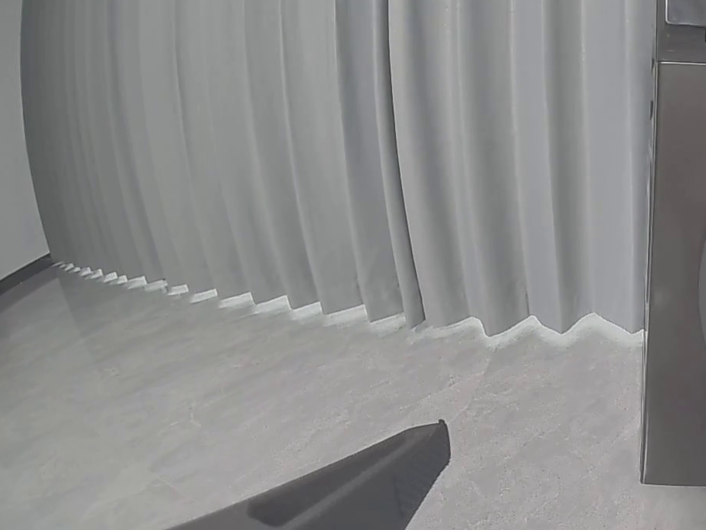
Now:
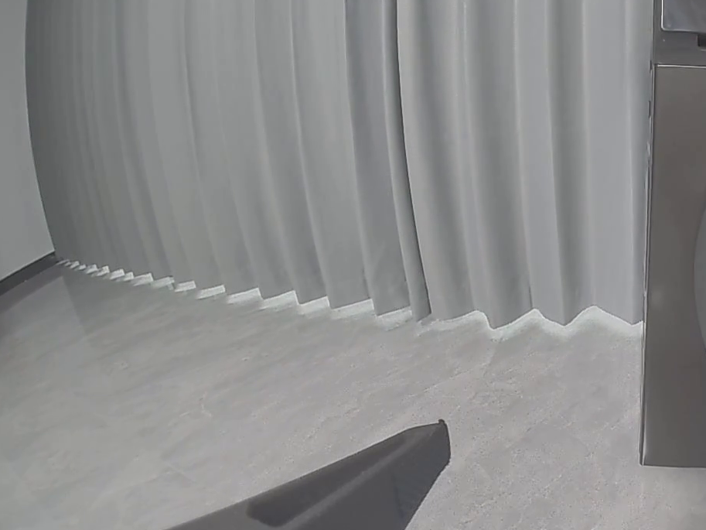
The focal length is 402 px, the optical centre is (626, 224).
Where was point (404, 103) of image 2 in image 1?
[395, 103]
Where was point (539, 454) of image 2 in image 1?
[535, 470]
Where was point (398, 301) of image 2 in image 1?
[392, 307]
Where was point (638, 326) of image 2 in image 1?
[638, 335]
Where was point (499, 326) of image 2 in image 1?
[494, 333]
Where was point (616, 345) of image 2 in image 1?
[616, 355]
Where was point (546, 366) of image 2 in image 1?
[543, 376]
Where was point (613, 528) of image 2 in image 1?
out of view
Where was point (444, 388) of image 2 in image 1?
[437, 399]
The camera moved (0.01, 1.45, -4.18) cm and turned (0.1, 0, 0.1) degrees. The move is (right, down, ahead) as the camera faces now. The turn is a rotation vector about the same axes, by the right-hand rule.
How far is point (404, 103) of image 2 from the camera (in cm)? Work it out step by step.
In image 1: (395, 103)
Lens distortion: too large to triangulate
Depth by eye ≈ 94.8 cm
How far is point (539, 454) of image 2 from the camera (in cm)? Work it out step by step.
In image 1: (535, 470)
Lens distortion: too large to triangulate
Depth by eye ≈ 74.1 cm
